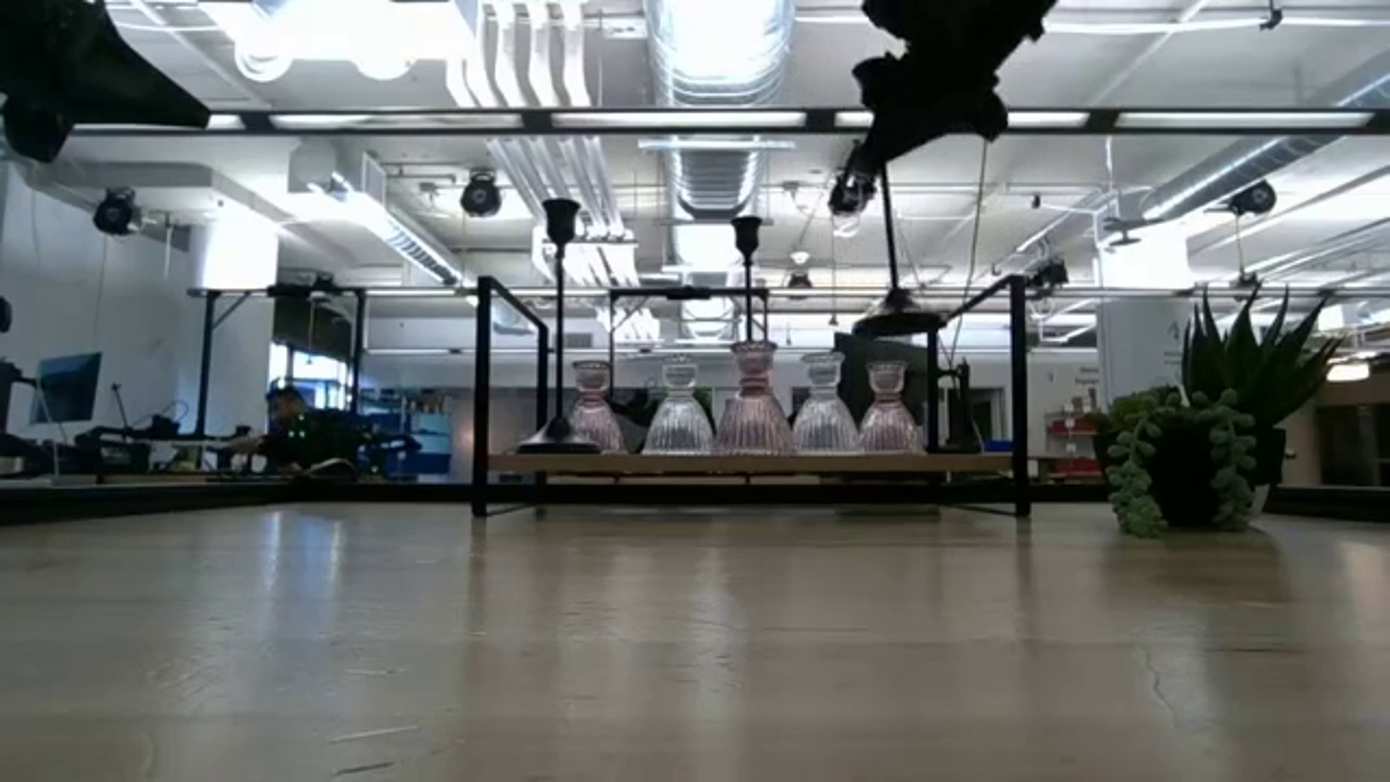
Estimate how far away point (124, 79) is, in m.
0.447
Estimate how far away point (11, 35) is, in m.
0.408
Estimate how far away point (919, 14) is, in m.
0.430
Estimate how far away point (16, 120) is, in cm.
46.2
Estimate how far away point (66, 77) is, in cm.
42.0
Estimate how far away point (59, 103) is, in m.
0.453
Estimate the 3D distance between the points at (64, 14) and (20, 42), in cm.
4.3
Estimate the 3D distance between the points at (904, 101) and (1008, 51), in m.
0.073
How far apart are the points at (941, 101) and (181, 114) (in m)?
0.510
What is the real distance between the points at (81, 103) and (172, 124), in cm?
4.7
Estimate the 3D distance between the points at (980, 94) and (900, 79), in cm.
8.5
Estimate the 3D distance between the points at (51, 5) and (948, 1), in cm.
53.1
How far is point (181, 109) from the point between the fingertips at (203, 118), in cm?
1.7
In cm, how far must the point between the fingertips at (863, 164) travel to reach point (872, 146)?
1.7
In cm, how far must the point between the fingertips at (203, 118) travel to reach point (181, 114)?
1.7
